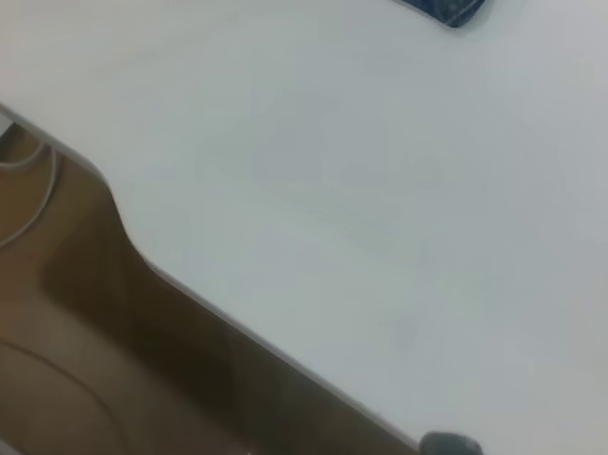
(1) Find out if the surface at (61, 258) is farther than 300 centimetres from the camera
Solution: No.
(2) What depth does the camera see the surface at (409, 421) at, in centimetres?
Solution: Roughly 37.5 centimetres.
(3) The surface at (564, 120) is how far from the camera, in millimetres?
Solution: Roughly 419 millimetres.
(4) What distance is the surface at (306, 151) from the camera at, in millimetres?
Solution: Roughly 423 millimetres.
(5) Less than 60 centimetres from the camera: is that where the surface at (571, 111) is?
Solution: Yes.
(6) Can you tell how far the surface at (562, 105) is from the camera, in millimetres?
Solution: Roughly 422 millimetres.
